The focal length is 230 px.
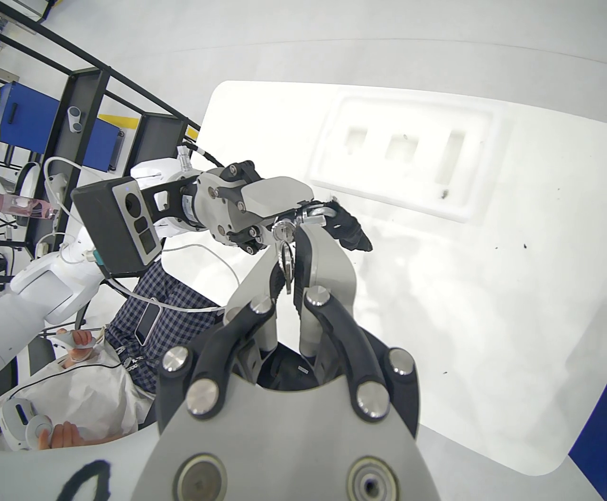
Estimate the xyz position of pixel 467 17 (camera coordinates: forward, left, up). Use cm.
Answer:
(92.0, -82.4, 106.8)

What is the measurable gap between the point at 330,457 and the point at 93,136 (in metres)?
2.42

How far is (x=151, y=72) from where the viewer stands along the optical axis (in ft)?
6.01

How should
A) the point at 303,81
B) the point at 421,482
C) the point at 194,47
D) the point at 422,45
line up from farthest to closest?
1. the point at 194,47
2. the point at 303,81
3. the point at 422,45
4. the point at 421,482

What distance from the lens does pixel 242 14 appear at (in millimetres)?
1459

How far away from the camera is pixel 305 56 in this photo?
4.075 feet

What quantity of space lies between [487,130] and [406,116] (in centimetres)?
14.2

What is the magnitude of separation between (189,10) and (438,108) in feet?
7.92

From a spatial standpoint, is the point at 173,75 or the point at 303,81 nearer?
the point at 303,81

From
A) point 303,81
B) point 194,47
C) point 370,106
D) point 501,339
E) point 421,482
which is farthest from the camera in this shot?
point 194,47

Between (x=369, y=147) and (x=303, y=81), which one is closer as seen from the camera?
(x=369, y=147)

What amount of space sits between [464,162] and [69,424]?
1.05 metres

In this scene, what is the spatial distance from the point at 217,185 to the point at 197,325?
0.67 meters

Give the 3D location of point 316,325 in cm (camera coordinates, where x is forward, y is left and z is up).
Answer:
(8.4, -0.8, -3.1)

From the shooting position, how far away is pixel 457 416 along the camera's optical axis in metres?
0.37

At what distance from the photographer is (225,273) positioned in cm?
59.6

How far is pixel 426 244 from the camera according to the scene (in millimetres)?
415

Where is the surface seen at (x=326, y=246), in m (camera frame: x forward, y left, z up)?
(0.105, -0.015, -0.002)

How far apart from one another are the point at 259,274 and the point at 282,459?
2.70 inches

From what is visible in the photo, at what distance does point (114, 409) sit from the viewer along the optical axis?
2.074 feet

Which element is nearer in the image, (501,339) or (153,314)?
(501,339)

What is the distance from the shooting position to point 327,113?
1.642 feet

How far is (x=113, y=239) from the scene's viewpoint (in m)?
0.16
